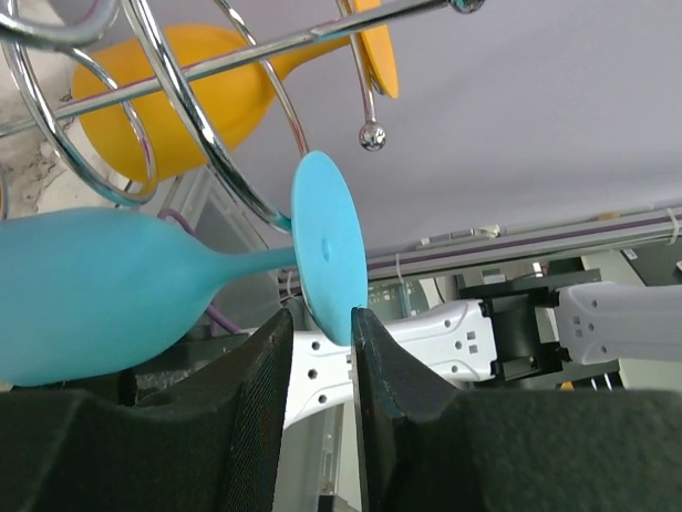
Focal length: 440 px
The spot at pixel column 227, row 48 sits 23.1 centimetres from the camera.
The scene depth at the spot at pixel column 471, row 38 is 39.2 centimetres.
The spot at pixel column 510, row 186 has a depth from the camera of 51.8 centimetres.
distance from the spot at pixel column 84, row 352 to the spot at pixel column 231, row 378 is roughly 13.7 centimetres
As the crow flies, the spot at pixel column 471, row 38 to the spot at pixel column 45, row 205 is 37.8 centimetres.
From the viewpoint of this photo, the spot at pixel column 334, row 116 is 46.7 centimetres away.
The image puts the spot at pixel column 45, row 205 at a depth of 31.8 centimetres.
